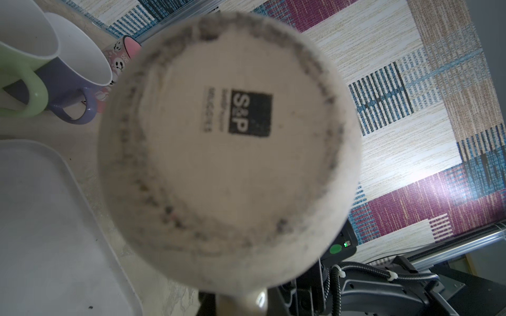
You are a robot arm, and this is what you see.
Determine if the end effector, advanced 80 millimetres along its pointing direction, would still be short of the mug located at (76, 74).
yes
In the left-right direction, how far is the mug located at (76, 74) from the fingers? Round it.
20 centimetres to the left
